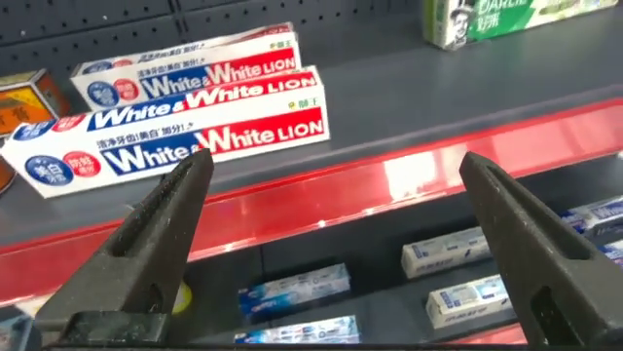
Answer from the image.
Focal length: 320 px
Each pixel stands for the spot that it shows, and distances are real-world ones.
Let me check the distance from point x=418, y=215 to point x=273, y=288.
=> Roughly 339 millimetres
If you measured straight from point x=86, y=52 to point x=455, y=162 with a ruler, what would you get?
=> Roughly 429 millimetres
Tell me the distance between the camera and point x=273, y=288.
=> Roughly 584 millimetres
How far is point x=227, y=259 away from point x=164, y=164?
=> Roughly 489 millimetres
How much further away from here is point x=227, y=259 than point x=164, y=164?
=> Roughly 449 millimetres
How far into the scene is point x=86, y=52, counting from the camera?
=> Roughly 381 millimetres
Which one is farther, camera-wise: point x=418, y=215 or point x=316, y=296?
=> Point x=418, y=215
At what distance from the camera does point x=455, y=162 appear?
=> Roughly 216 millimetres
